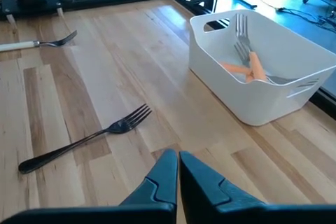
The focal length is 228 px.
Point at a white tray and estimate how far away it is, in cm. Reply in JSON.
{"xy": [262, 99], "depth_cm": 28.1}
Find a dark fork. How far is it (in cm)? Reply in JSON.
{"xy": [84, 139], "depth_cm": 29.2}
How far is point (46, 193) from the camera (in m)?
0.243
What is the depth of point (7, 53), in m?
0.423
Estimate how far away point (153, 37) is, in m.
0.489
